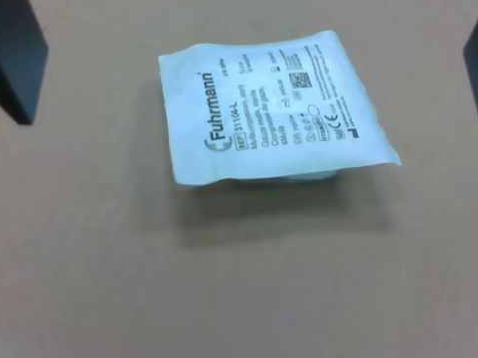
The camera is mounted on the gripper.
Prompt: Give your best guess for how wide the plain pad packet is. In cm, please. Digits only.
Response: 8.1

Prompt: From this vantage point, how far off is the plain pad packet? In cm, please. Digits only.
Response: 23.9

